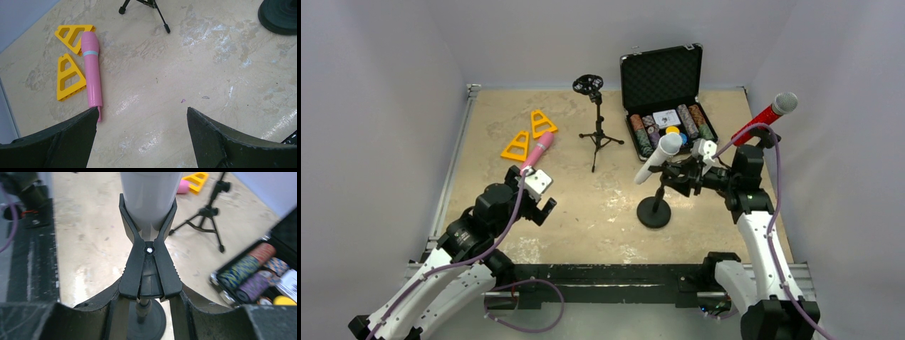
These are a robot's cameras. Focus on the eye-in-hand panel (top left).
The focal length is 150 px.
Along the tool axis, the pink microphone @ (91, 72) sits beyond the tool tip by 19 cm.
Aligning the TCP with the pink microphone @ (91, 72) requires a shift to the left.
